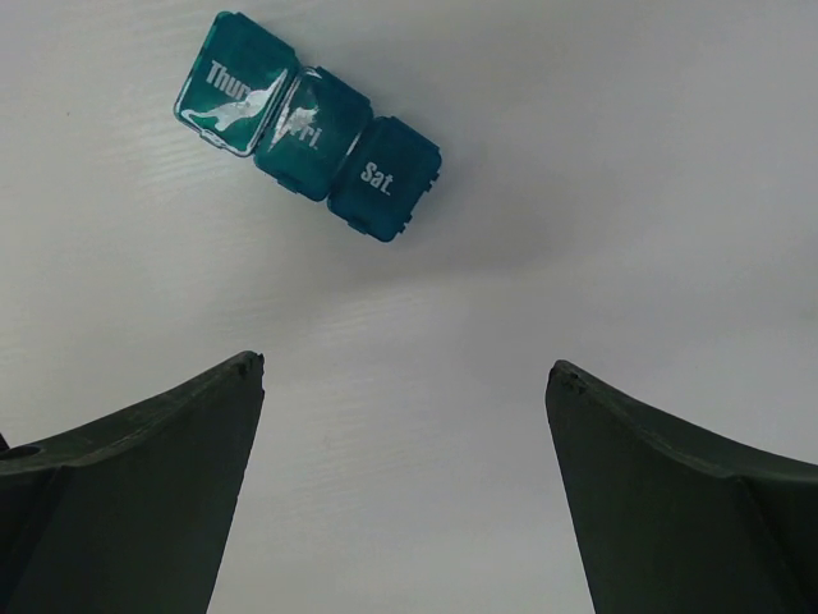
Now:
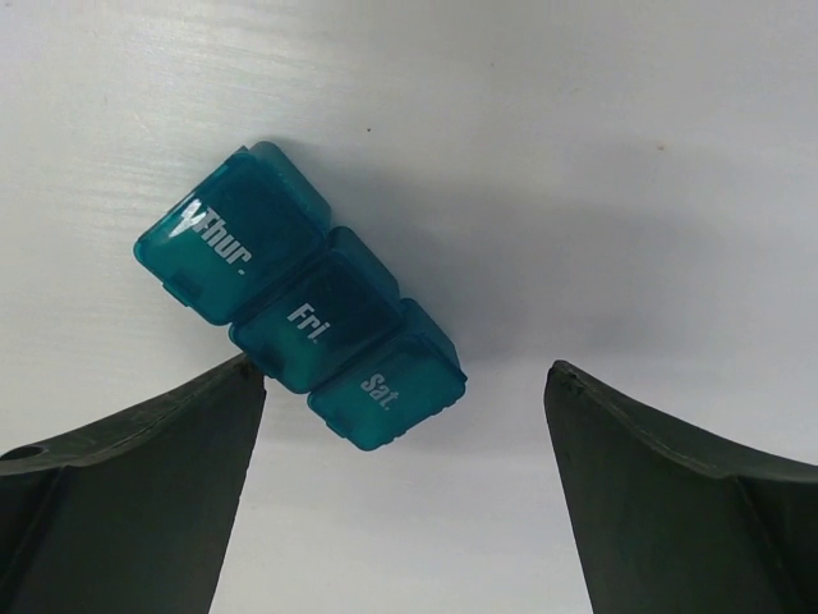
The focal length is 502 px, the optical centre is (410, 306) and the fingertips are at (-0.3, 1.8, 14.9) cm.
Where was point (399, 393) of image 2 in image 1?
[392, 175]
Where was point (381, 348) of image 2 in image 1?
[365, 140]
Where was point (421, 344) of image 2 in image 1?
[394, 126]
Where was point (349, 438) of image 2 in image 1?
[369, 232]
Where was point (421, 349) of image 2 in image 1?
[396, 130]
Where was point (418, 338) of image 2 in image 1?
[390, 121]
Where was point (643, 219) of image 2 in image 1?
out of view
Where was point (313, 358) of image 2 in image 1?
[321, 163]
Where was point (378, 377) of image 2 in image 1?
[372, 165]
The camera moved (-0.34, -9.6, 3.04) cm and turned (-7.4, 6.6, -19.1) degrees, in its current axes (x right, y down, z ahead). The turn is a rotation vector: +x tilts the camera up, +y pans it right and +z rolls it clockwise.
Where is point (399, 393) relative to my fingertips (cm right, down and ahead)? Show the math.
In image 1: (392, 175)
Lens distortion: small
Without the rotation = (392, 175) rotated by (7.4, -6.6, 19.1) degrees = (390, 95)
Disparity in y = 95 − 393 = -298 px
Pixels from centre = 95 − 306 = -211 px
Depth = (focal length × move down − pixels from centre × move ahead) ÷ disparity = (502 × (-9.6) − (-211) × 3.04) ÷ (-298) = (-4819.2 − (-641.44)) ÷ (-298) = -4177.76 ÷ (-298) = 14.0 cm
Right of the camera = (x − centre x) × depth ÷ focal length = (399 − 410) × 14.0 ÷ 502 = -0.3 cm
Down from the camera = (y − centre y) × depth ÷ focal length = (393 − 306) × 14.0 ÷ 502 = 2.4 cm
From the fingertips = (right, down, depth) − fingertips = (-0.3, 2.4, 14.0) − (-0.3, 1.8, 14.9) = (0.0, 0.6, -0.9) cm
Would closing now pinch that exact spot? yes
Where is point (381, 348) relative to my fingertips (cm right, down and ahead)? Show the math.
In image 1: (365, 140)
Lens distortion: small
Without the rotation = (365, 140) rotated by (7.4, -6.6, 19.1) degrees = (375, 47)
Disparity in y = 47 − 348 = -301 px
Pixels from centre = 47 − 306 = -259 px
Depth = (focal length × move down − pixels from centre × move ahead) ÷ disparity = (502 × (-9.6) − (-259) × 3.04) ÷ (-301) = (-4819.2 − (-787.36)) ÷ (-301) = -4031.84 ÷ (-301) = 13.4 cm
Right of the camera = (x − centre x) × depth ÷ focal length = (381 − 410) × 13.4 ÷ 502 = -0.8 cm
Down from the camera = (y − centre y) × depth ÷ focal length = (348 − 306) × 13.4 ÷ 502 = 1.1 cm
From the fingertips = (right, down, depth) − fingertips = (-0.8, 1.1, 13.4) − (-0.3, 1.8, 14.9) = (-0.5, -0.7, -1.5) cm
Would closing now pinch that exact spot? maybe
